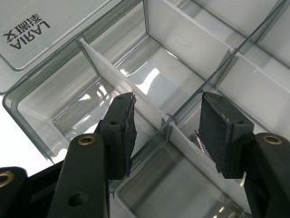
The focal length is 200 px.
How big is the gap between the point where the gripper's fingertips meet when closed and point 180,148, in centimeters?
2.3

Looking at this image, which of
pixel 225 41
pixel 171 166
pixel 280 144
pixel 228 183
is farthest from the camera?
pixel 225 41

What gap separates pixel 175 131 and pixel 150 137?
0.124 ft

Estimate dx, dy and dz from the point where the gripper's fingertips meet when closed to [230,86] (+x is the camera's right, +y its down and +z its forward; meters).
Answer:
(0.037, -0.016, 0.006)

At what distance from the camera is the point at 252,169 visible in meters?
0.065

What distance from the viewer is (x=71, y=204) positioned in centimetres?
4.9

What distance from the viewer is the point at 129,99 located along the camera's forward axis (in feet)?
0.292

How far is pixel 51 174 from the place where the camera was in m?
0.067

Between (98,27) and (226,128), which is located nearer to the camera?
(226,128)

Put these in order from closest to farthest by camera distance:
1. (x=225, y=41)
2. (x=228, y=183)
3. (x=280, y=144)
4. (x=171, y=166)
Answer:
(x=280, y=144), (x=228, y=183), (x=171, y=166), (x=225, y=41)

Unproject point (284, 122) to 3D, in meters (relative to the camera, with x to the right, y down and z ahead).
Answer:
(0.078, 0.008, 0.105)

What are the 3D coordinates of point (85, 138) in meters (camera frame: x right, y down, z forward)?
(-0.021, 0.011, 0.072)

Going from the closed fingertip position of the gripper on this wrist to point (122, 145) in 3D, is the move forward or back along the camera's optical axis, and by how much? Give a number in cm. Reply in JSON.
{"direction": "back", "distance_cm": 3.7}

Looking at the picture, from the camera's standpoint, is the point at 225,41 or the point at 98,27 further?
the point at 225,41

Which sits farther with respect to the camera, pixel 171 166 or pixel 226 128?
pixel 171 166

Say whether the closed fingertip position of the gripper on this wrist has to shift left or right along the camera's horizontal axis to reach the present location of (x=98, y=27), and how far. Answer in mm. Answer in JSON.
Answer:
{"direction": "left", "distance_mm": 41}

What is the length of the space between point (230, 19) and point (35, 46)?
13.4cm

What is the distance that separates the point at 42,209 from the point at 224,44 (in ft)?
0.335

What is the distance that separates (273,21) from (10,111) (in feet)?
0.508

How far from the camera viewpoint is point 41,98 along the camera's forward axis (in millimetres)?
138

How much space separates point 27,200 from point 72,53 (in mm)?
73

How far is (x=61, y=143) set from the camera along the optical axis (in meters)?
0.129

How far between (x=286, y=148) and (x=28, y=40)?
0.452 ft

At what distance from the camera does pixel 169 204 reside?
114 millimetres

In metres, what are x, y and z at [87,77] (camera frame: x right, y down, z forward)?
(-0.041, -0.022, 0.142)

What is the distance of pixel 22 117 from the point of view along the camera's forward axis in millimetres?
96

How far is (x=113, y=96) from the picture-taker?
137mm
